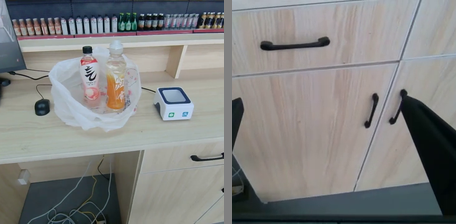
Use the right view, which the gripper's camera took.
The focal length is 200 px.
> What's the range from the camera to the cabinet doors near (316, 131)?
65.6 centimetres.
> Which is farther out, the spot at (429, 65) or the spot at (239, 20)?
The spot at (429, 65).
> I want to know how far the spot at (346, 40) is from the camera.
41.5 centimetres.
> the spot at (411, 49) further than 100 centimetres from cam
Nope.
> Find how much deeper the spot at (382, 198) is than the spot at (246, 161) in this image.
36.6 centimetres.
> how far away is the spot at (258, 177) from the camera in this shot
79.4 centimetres.
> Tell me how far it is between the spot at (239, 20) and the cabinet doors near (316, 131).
40.9 centimetres.
